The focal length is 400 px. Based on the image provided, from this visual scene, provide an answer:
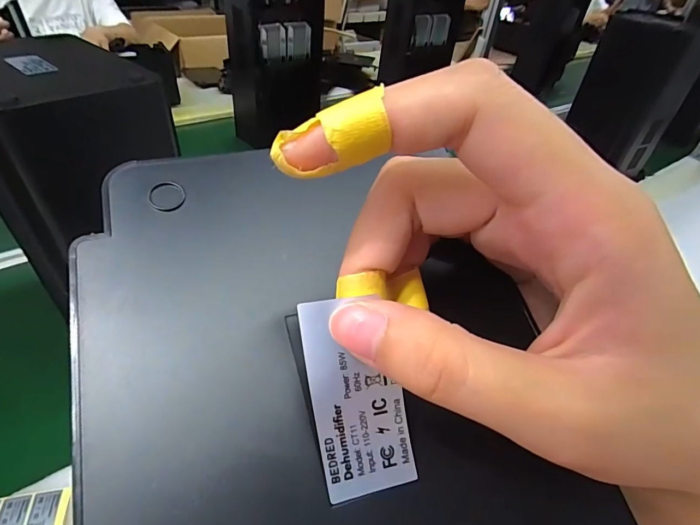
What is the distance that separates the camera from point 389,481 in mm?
104

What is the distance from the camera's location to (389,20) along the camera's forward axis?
1.195 meters

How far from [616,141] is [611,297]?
1096 mm

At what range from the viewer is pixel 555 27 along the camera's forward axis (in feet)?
4.760

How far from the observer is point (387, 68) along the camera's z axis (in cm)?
127.0

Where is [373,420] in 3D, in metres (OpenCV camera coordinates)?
(0.007, 0.044, 0.106)

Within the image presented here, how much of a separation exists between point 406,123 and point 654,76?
1.098m

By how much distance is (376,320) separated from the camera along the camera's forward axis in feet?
0.303

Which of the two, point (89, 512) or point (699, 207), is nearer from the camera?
point (89, 512)

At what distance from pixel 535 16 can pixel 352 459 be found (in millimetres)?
1803

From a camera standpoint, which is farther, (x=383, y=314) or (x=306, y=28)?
(x=306, y=28)

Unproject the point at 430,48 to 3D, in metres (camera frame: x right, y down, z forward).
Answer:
(0.246, -0.640, 1.241)

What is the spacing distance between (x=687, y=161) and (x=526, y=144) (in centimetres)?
149.1

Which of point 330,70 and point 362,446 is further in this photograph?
point 330,70

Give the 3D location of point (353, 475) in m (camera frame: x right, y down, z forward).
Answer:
(0.001, 0.058, 0.103)

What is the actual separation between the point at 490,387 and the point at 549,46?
1758 millimetres

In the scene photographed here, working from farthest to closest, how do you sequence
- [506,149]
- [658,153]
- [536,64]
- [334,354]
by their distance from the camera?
1. [536,64]
2. [658,153]
3. [334,354]
4. [506,149]

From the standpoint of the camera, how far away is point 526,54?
5.076 feet

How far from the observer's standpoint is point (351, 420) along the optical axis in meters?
0.105

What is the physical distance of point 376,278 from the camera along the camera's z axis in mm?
103

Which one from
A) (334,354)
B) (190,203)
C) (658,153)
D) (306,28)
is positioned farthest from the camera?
(658,153)

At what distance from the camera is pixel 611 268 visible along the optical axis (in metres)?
0.081

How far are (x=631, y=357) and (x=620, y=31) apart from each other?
114.8cm
